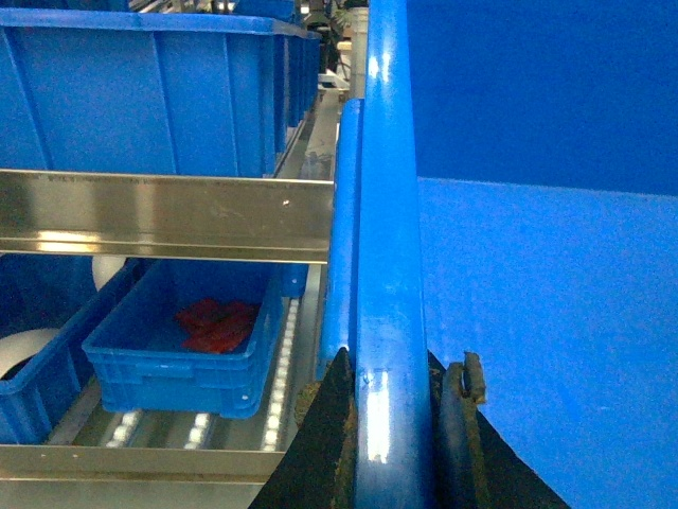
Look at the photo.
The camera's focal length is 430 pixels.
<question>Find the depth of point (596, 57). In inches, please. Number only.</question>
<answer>9.4</answer>
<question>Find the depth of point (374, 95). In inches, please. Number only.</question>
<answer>5.4</answer>
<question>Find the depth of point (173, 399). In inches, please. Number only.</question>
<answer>32.5</answer>
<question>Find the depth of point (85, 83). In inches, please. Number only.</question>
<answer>15.8</answer>
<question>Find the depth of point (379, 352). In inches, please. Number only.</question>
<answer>3.4</answer>
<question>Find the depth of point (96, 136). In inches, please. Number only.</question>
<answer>16.7</answer>
